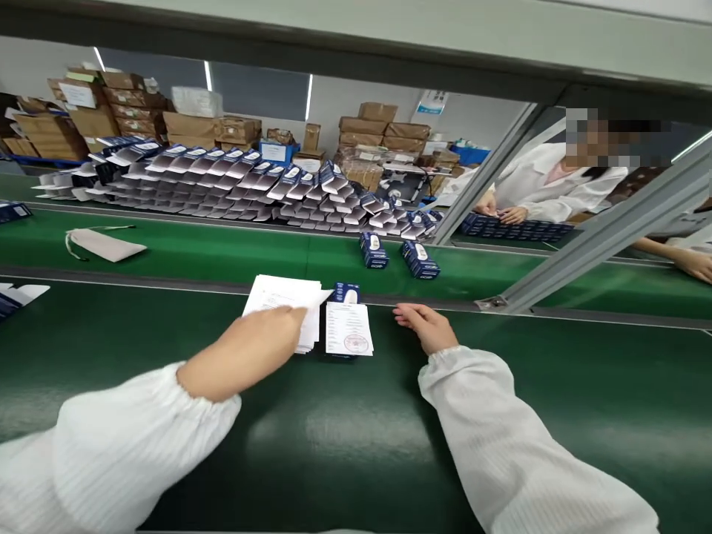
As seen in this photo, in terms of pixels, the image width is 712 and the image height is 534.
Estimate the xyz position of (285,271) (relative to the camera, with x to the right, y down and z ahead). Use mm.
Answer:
(-170, 15, 540)

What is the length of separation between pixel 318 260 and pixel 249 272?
18.1cm

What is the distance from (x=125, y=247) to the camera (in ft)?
1.48

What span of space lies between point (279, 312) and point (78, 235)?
63.0 centimetres

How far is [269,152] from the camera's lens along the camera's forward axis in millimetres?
2822

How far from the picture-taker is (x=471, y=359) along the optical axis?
335mm

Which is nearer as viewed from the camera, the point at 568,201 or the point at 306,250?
the point at 306,250

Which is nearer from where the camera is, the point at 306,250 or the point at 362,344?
the point at 362,344

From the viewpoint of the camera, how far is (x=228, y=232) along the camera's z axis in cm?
61.3

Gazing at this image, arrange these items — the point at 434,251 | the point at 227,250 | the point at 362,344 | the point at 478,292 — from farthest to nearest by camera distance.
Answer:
the point at 434,251
the point at 478,292
the point at 227,250
the point at 362,344

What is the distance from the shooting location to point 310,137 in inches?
122.09

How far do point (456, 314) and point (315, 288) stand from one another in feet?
1.15

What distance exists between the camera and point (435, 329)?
1.259ft

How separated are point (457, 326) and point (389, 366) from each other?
264mm

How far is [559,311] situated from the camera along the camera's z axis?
61.6 centimetres

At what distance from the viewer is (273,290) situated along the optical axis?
1.145 feet

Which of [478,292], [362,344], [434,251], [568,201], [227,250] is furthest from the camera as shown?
[568,201]

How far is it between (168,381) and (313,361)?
0.24 meters

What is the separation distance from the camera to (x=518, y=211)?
962mm

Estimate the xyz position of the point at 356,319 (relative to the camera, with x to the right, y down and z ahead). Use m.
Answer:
(-0.001, 0.111, 0.379)

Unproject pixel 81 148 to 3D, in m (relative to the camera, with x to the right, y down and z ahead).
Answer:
(-3.626, -2.122, 2.518)

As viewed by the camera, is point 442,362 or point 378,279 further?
point 378,279

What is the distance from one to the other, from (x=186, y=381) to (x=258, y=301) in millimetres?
177
